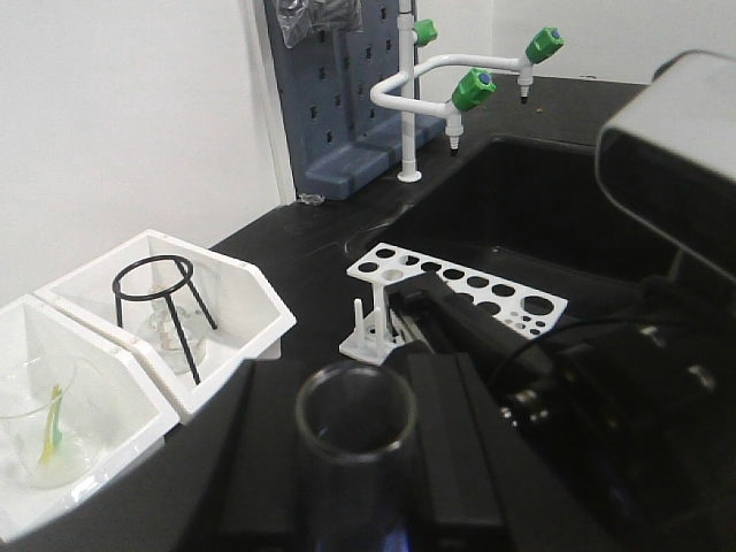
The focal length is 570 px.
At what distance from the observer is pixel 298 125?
94.5 cm

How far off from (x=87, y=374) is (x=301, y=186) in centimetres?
52.2

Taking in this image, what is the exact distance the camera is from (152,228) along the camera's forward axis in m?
0.799

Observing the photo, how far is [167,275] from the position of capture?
660mm

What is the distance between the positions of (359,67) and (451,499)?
40.74 inches

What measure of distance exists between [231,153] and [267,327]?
14.95 inches

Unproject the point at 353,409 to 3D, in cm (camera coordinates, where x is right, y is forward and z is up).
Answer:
(-0.2, 10.4, -2.8)

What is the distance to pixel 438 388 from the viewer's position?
0.341ft

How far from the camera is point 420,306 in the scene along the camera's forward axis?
0.266m

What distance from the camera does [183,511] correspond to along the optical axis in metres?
0.071

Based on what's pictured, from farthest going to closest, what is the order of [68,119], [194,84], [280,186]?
[280,186] > [194,84] > [68,119]

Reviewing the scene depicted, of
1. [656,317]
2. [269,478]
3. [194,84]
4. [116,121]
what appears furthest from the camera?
[194,84]

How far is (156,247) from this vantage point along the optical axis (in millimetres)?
705

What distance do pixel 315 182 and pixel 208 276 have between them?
0.347 meters

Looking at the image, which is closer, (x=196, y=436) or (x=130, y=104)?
(x=196, y=436)

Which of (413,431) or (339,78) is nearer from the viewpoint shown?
(413,431)

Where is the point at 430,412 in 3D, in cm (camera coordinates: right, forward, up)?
(1.2, 9.7, -2.7)

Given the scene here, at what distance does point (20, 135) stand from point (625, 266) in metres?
1.012

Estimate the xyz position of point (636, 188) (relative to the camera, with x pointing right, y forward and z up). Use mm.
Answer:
(76, 158, 19)

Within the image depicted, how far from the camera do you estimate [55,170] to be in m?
0.668

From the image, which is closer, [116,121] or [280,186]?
[116,121]

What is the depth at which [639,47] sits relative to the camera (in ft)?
4.458

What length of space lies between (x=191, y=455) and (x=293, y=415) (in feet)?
0.066
